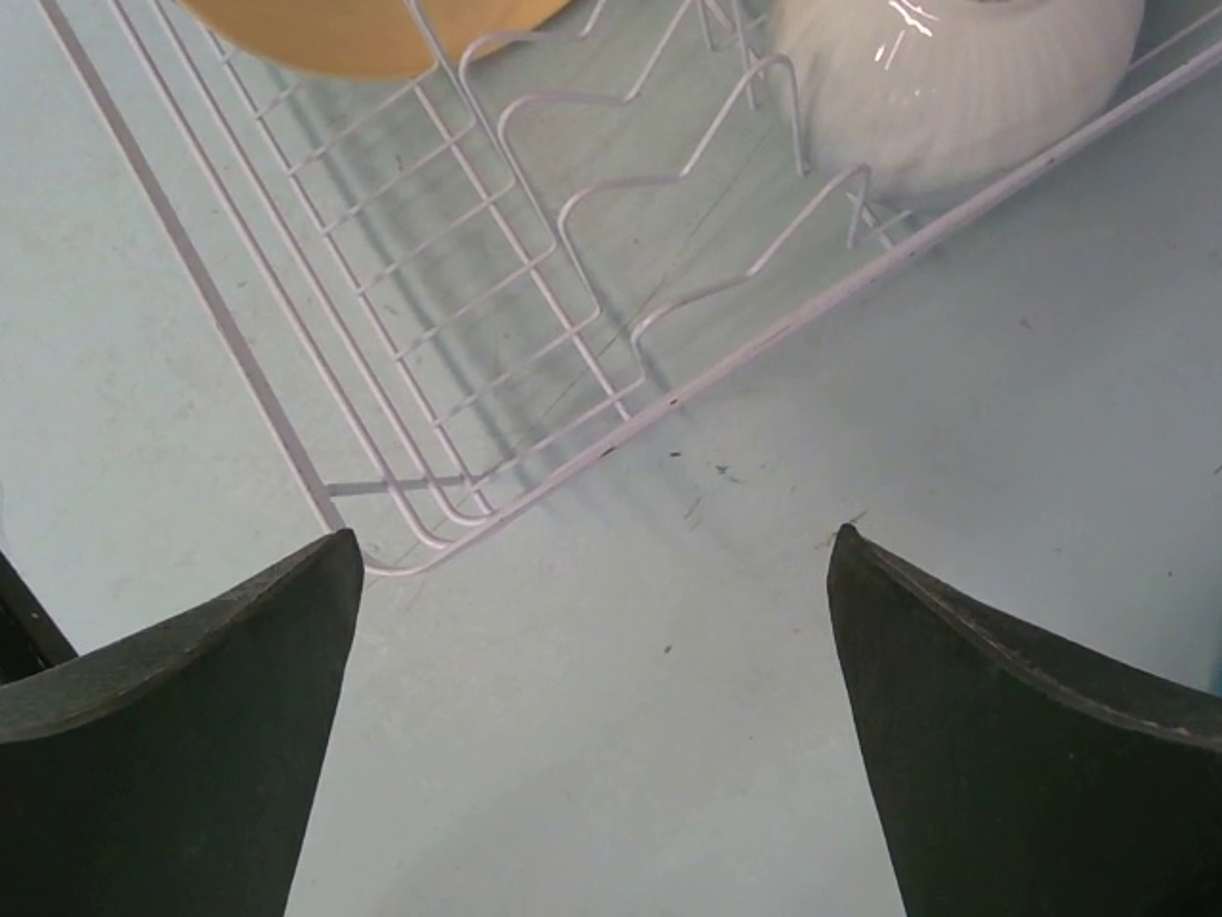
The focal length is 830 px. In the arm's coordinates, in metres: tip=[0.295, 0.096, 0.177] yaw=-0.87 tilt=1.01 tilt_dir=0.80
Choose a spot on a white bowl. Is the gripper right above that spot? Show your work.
White bowl: at (946, 85)
Going straight down, the gripper lands at: (658, 551)
Error right in the image ≈ 0.090 m
Error up in the image ≈ 0.136 m
Image right, in the arm's axes = (cos(yaw), sin(yaw)) = (cos(-0.87), sin(-0.87)) = (0.645, -0.764)
Image up, in the arm's axes = (-sin(yaw), cos(yaw)) = (0.764, 0.645)
Move = error right × image right + error up × image up = 0.090 × (0.645, -0.764) + 0.136 × (0.764, 0.645) = (0.162, 0.019) m
New position = tip + move = (0.295, 0.096) + (0.162, 0.019) = (0.457, 0.115) m
Length of the move = √(0.162² + 0.019²) = 0.163 m
Lined up (within 0.02 m)? 0.163 ≥ 0.02, so no
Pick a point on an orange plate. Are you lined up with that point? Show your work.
Orange plate: at (354, 39)
Going straight down, the gripper lands at: (658, 551)
Error right in the image ≈ -0.102 m
Error up in the image ≈ 0.179 m
Image right, in the arm's axes = (cos(yaw), sin(yaw)) = (cos(-0.87), sin(-0.87)) = (0.645, -0.764)
Image up, in the arm's axes = (-sin(yaw), cos(yaw)) = (0.764, 0.645)
Move = error right × image right + error up × image up = -0.102 × (0.645, -0.764) + 0.179 × (0.764, 0.645) = (0.071, 0.193) m
New position = tip + move = (0.295, 0.096) + (0.071, 0.193) = (0.366, 0.289) m
Length of the move = √(0.071² + 0.193²) = 0.206 m
Lined up (within 0.02 m)? 0.206 ≥ 0.02, so no
